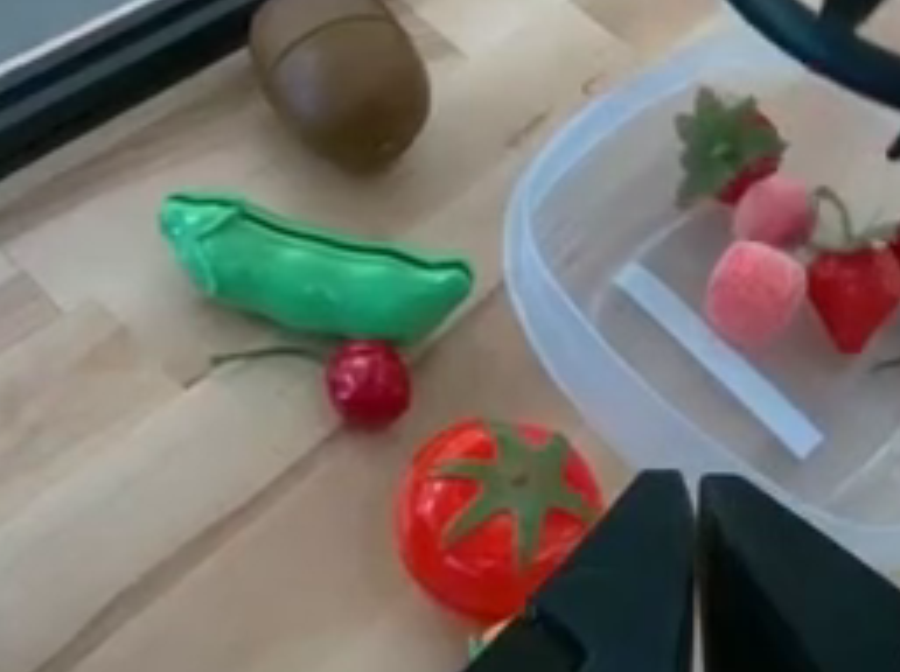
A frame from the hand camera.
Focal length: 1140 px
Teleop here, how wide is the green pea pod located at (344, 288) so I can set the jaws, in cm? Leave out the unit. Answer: 3.1
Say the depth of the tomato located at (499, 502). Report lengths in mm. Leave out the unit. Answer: 276
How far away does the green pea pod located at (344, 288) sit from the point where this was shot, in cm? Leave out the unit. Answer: 32.6
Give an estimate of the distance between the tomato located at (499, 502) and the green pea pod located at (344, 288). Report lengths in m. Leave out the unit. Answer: 0.087
